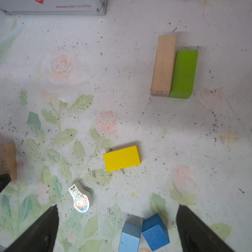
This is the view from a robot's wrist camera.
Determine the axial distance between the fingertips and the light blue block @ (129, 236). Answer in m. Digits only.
0.064

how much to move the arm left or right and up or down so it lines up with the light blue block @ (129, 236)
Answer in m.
0.020 to the right, 0.141 down

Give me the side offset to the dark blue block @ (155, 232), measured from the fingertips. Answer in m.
0.057 to the right

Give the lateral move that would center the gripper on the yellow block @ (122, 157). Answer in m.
0.009 to the right

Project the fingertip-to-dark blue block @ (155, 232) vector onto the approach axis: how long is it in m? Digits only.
0.062

